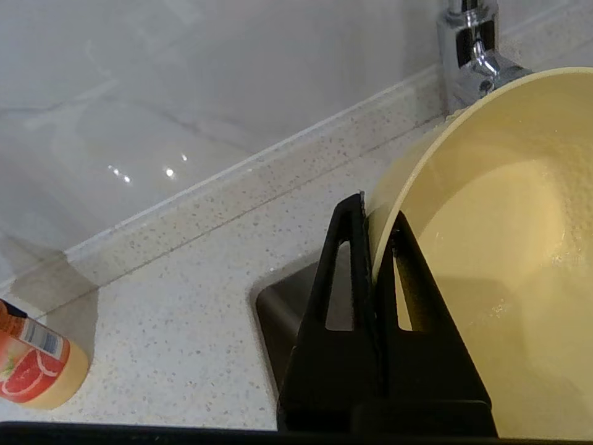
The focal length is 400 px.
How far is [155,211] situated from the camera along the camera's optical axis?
0.427m

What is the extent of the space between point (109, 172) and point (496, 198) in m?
0.361

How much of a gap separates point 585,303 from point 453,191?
7.2cm

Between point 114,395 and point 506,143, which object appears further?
point 114,395

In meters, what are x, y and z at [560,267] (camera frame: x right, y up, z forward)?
(0.116, -0.020, 0.166)

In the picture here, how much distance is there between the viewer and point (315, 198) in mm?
396

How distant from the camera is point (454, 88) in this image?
0.385 metres

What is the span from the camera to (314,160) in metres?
0.426

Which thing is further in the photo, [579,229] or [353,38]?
[353,38]

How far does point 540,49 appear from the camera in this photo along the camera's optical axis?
41.4 cm

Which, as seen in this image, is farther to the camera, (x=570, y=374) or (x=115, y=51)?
(x=115, y=51)

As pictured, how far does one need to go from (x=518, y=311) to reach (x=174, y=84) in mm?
336

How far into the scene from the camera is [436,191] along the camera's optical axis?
0.158 metres

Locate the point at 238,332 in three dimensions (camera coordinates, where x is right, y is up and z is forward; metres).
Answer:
(-0.044, -0.086, 0.317)

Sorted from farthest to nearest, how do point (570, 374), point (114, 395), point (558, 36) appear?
point (558, 36) → point (114, 395) → point (570, 374)

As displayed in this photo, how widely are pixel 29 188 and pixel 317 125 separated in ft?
0.933

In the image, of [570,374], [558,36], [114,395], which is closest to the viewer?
[570,374]

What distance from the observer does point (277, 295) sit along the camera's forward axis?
1.076 ft

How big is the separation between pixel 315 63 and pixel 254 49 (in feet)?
0.197

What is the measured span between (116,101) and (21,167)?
0.356ft

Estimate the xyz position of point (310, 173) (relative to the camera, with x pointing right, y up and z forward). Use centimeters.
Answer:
(1.6, 5.2, 42.6)

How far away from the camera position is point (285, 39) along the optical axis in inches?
14.70

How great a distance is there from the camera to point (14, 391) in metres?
0.307
